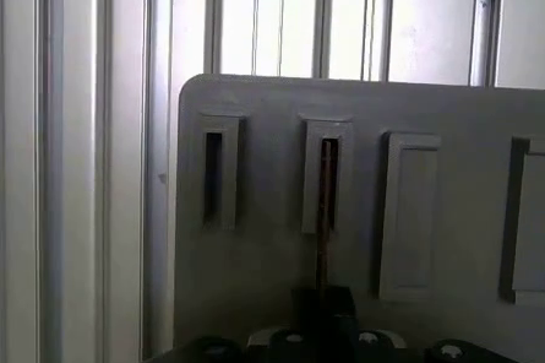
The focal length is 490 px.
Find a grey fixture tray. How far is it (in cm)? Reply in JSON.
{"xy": [478, 206], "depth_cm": 17.3}
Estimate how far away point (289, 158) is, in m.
0.17
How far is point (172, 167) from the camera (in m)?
0.18
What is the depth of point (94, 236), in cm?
18.2
